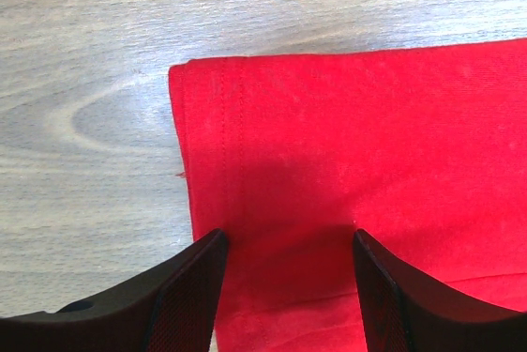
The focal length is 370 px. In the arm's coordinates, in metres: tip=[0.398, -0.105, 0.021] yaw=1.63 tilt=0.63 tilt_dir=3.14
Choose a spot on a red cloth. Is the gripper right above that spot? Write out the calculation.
Red cloth: at (455, 151)
Spot straight below the gripper: (286, 236)
Error right in the picture ~ 0.066 m
Error up in the picture ~ 0.034 m
Picture right, in the arm's axes = (cos(yaw), sin(yaw)) = (cos(1.63), sin(1.63)) = (-0.059, 0.998)
Picture up, in the arm's axes = (-sin(yaw), cos(yaw)) = (-0.998, -0.059)
Move = error right * picture right + error up * picture up = 0.066 * (-0.059, 0.998) + 0.034 * (-0.998, -0.059) = (-0.038, 0.064) m
Target = tip + move = (0.398, -0.105) + (-0.038, 0.064) = (0.360, -0.041) m
Length of the move = sqrt((-0.038)**2 + 0.064**2) = 0.074 m
Lined up (within 0.02 m)? 0.074 >= 0.02, so no
